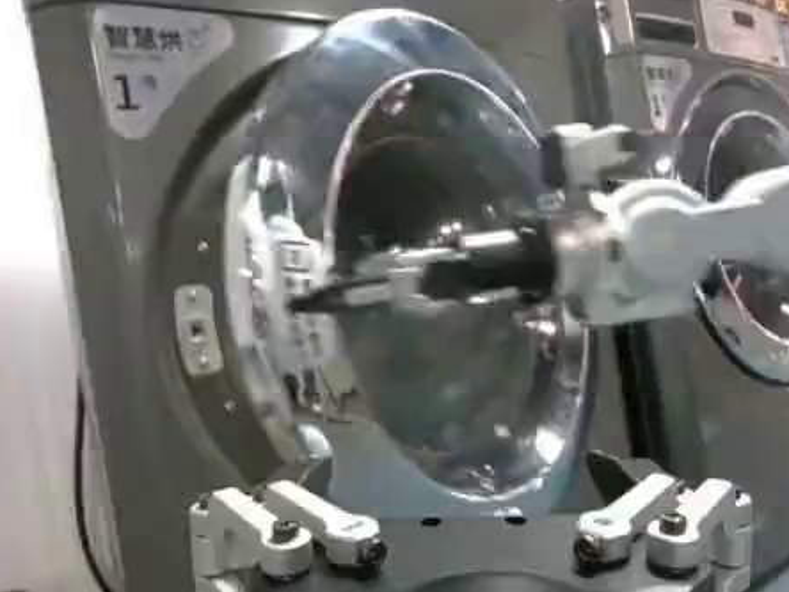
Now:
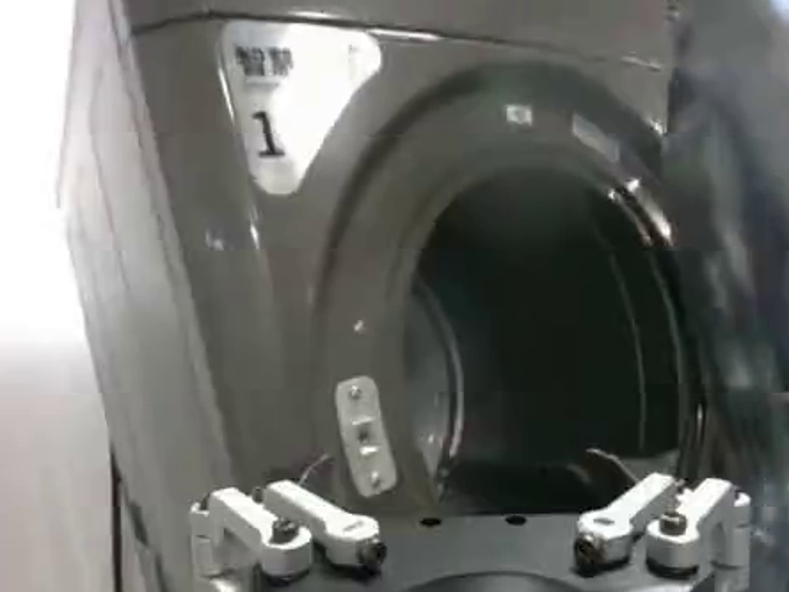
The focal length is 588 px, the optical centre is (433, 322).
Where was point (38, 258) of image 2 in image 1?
[27, 198]
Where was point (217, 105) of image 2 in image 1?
[88, 71]
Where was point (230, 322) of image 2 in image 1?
[89, 233]
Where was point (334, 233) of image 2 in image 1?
[179, 173]
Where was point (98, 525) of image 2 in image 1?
[69, 435]
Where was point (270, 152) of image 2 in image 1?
[128, 106]
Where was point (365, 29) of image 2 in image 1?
[220, 13]
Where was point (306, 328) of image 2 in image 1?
[147, 242]
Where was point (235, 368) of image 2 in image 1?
[91, 268]
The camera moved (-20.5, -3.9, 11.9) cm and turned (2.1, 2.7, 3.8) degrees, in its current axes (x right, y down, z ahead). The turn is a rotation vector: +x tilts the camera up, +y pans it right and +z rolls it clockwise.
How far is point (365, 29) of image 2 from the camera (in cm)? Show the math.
In image 1: (220, 13)
Lens distortion: small
Without the rotation = (220, 13) rotated by (-2.1, -2.7, -3.8) degrees = (173, 50)
Disparity in x = 173 - 365 = -192 px
Pixels from centre = 173 - 433 = -260 px
Depth = (focal length * move right - pixels from centre * move ahead) / disparity = (588 * (-20.5) - (-260) * 11.9) / (-192) = (-12054 - (-3094)) / (-192) = -8960 / (-192) = 46.7 cm
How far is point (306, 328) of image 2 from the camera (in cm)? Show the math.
In image 1: (147, 242)
Lens distortion: small
Without the rotation = (147, 242) rotated by (-2.1, -2.7, -3.8) degrees = (109, 283)
Disparity in x = 109 - 306 = -197 px
Pixels from centre = 109 - 433 = -324 px
Depth = (focal length * move right - pixels from centre * move ahead) / disparity = (588 * (-20.5) - (-324) * 11.9) / (-197) = (-12054 - (-3855.6)) / (-197) = -8198.4 / (-197) = 41.6 cm
